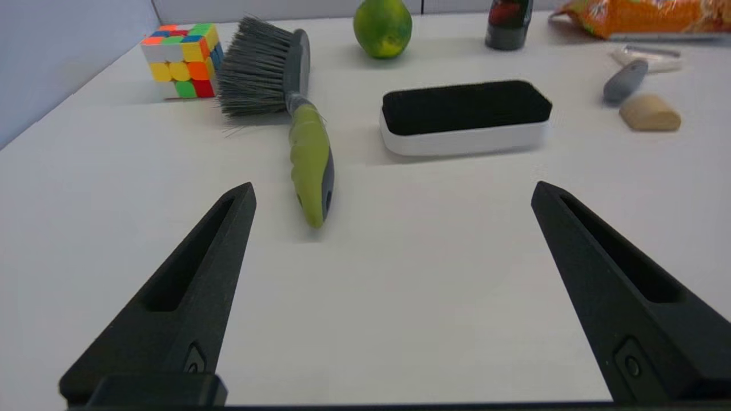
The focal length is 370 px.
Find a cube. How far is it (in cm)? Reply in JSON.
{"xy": [181, 50], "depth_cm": 34.5}
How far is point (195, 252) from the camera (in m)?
0.090
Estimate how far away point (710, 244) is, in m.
0.216
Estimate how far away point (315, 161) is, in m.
0.245
